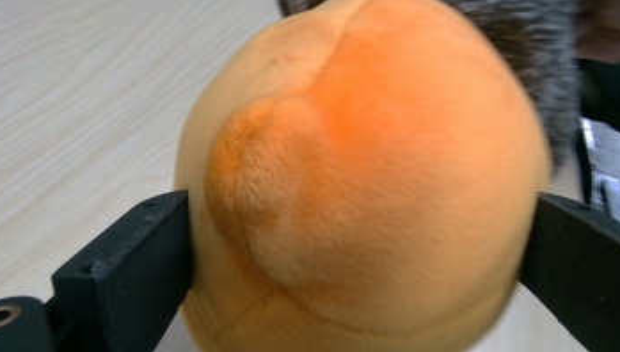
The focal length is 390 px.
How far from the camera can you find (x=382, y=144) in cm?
7.0

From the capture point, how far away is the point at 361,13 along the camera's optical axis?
8.4 cm

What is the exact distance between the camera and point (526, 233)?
88 mm

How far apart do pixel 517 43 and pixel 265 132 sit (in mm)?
94

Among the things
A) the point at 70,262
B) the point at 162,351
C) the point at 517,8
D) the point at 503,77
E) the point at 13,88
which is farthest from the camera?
the point at 13,88

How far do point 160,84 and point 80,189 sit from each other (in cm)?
10.6

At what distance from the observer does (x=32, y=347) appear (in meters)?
0.05

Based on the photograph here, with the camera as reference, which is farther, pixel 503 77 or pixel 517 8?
pixel 517 8

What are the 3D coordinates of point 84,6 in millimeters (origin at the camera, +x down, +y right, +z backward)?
(-153, -204, -356)

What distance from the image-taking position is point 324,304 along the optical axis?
0.236ft

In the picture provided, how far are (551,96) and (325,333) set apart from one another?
0.355ft

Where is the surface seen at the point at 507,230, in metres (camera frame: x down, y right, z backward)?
(0.011, 0.041, -0.078)

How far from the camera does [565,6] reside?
116 mm

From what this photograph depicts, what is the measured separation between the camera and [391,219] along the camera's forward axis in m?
0.07

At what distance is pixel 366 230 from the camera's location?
2.69 inches

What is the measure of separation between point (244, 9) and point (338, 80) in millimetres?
354

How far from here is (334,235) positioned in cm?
6.8

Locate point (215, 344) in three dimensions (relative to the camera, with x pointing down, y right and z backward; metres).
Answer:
(0.038, -0.021, -0.086)

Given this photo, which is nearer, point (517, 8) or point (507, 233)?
point (507, 233)

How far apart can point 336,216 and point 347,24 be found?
4.2cm

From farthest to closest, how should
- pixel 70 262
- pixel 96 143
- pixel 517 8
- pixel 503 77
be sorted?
1. pixel 96 143
2. pixel 517 8
3. pixel 503 77
4. pixel 70 262

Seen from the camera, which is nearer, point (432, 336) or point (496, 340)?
point (432, 336)

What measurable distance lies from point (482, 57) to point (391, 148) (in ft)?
0.12
